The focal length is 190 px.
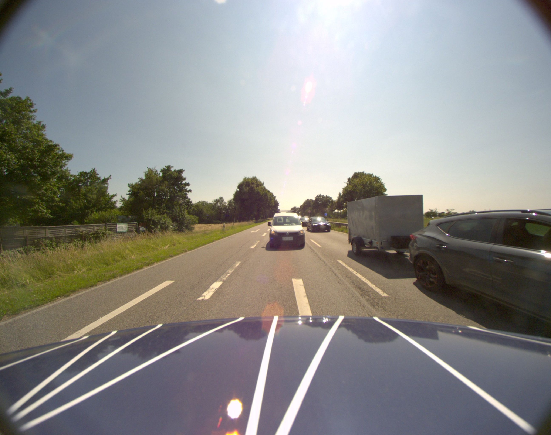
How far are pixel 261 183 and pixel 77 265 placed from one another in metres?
50.6

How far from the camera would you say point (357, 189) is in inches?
1683

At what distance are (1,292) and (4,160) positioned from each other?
20.4ft

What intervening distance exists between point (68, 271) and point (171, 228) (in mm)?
20106

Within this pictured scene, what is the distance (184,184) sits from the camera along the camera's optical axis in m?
31.7

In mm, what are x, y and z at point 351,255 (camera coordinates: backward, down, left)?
(-7571, 1392, -2947)

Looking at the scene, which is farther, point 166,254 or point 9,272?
point 166,254

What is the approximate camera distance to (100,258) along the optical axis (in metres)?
7.63

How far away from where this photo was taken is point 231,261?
734cm

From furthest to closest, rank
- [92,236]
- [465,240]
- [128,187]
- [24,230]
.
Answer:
[128,187] > [92,236] > [24,230] > [465,240]

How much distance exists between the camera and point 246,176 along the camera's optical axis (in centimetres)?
5699

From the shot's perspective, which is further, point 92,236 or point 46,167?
point 92,236

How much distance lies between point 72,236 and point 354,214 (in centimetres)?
1827

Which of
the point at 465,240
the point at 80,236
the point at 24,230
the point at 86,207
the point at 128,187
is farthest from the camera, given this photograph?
the point at 128,187

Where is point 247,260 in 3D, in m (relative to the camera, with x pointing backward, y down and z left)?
(-7.37, 1.56, 1.12)

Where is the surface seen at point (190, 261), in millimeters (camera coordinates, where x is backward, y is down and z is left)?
(-7583, 1650, 3378)

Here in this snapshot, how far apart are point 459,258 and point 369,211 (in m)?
3.46

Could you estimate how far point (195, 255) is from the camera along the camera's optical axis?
874cm

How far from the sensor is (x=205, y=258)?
804 centimetres

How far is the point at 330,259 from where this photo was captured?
293 inches

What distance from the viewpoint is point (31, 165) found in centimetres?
809

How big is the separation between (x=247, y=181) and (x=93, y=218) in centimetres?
3679
